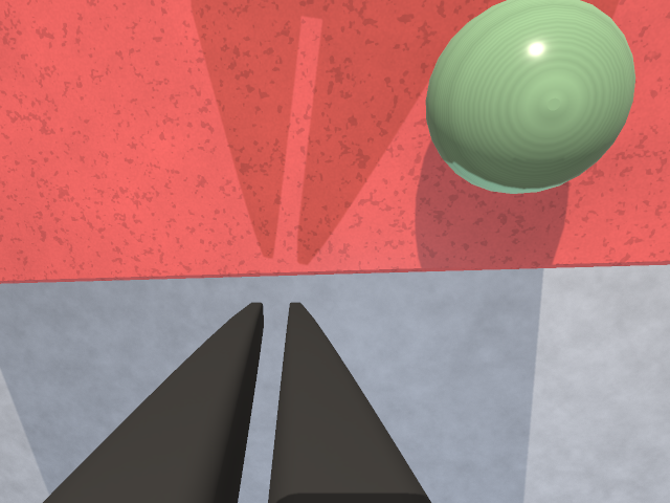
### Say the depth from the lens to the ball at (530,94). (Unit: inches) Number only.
3.1

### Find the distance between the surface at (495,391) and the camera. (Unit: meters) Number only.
0.950

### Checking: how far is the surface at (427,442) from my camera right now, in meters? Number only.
1.015

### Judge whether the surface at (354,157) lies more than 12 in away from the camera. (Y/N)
N.

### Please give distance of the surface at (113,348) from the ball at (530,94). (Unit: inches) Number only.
44.0

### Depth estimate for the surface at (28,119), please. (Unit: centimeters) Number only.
13.1

